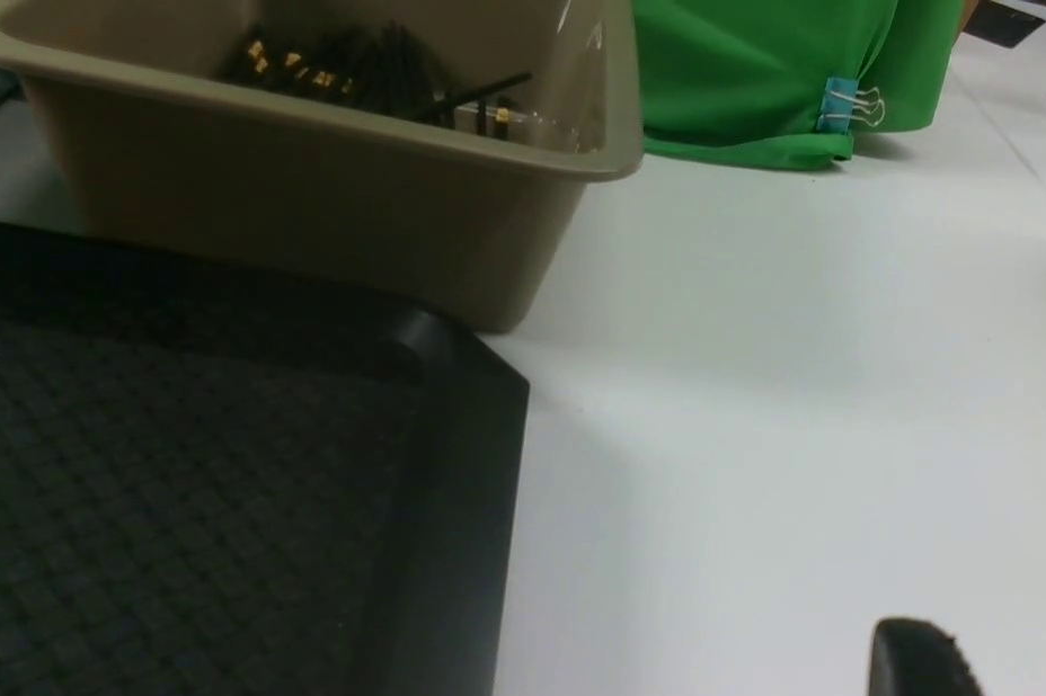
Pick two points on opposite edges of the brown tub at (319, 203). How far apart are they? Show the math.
Real size: about 20.6 cm
Opposite edges: (60, 166), (638, 166)
Size in the image = 638 - 60 = 578 px
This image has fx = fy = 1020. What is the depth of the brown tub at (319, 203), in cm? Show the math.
Distance = focal length * real size / size in the image = 1020 * 20.6 / 578 = 36.4 cm
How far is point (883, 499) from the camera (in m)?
0.403
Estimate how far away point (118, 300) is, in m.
0.371
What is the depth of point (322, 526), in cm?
31.7
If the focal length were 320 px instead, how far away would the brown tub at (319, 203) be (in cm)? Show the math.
Distance = focal length * real size / size in the image = 320 * 20.6 / 578 = 11.4 cm
